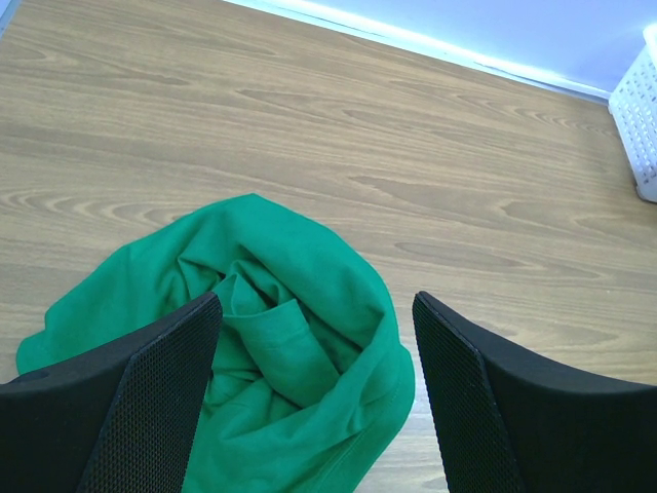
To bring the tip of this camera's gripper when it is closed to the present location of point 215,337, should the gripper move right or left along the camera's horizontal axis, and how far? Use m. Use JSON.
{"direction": "left", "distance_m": 0.036}

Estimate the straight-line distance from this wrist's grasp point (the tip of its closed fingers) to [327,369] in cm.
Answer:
12.6

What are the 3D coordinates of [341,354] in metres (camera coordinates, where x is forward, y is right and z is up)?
(0.268, 0.006, -0.068)

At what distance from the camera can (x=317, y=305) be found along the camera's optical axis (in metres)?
0.26

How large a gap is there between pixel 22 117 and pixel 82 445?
15.93 inches

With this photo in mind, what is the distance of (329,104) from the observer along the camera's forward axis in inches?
18.41

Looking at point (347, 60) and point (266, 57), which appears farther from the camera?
point (347, 60)

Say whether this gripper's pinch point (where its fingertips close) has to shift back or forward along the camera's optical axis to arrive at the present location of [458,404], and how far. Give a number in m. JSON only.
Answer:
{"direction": "back", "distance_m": 0.051}

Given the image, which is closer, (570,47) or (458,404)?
(458,404)

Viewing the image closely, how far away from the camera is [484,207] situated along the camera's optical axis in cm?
46.7

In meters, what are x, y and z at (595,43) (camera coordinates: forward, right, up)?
(0.576, 0.383, 0.303)

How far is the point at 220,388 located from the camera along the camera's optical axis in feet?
0.87

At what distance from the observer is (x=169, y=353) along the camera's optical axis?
10.3cm

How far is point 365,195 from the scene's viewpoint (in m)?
0.43

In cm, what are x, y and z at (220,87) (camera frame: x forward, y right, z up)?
(43.4, -12.1, 17.8)

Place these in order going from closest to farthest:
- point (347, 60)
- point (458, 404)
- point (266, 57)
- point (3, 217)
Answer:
point (458, 404), point (3, 217), point (266, 57), point (347, 60)

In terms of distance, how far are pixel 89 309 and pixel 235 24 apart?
0.38 m

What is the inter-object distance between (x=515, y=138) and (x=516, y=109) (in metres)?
0.06

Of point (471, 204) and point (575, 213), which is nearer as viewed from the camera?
point (471, 204)

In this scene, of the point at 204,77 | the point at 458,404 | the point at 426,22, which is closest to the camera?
the point at 458,404

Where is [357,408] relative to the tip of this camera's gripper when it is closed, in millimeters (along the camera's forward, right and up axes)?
(110, 23, -85)

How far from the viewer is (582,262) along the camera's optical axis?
474mm

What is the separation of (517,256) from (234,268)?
0.32m

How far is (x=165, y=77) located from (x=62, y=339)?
0.935ft

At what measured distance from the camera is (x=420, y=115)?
50.2 cm

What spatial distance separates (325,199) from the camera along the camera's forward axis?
16.16 inches

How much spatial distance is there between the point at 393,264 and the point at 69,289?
0.925 feet
